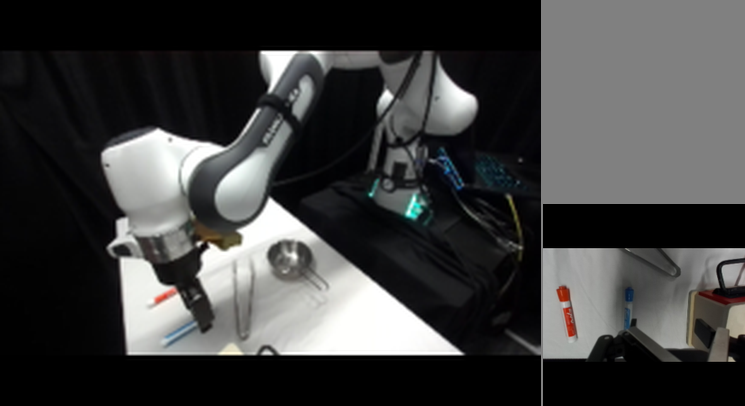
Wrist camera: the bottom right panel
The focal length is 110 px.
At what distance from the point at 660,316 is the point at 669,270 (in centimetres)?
10.9

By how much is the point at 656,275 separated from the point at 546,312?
24.4 cm

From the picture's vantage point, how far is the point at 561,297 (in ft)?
0.701

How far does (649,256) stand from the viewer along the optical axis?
0.220 m

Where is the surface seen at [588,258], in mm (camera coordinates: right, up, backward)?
(-106, 91, -206)

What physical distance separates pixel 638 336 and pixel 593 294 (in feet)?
0.573

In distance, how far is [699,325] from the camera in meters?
0.135

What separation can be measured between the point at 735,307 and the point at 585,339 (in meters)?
0.309

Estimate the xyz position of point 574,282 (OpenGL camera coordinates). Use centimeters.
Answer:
(-14.0, 4.7, -21.7)

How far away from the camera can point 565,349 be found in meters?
0.261

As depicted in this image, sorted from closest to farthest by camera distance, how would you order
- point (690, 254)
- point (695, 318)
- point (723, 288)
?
point (723, 288) < point (690, 254) < point (695, 318)

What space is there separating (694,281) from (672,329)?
13.0cm

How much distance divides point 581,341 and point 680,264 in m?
0.288

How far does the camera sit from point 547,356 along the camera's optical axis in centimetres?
26.0

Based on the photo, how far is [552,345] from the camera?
9.94 inches

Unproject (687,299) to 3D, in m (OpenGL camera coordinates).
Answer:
(0.105, 0.015, -0.264)

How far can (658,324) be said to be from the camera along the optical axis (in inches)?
10.84

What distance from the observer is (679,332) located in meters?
0.291

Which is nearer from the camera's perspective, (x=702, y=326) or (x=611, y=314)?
(x=702, y=326)

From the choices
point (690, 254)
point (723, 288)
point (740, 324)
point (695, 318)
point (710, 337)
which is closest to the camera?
point (710, 337)

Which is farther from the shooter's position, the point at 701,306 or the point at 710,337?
the point at 701,306

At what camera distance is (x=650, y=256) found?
0.723 ft

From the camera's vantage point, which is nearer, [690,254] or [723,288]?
[723,288]
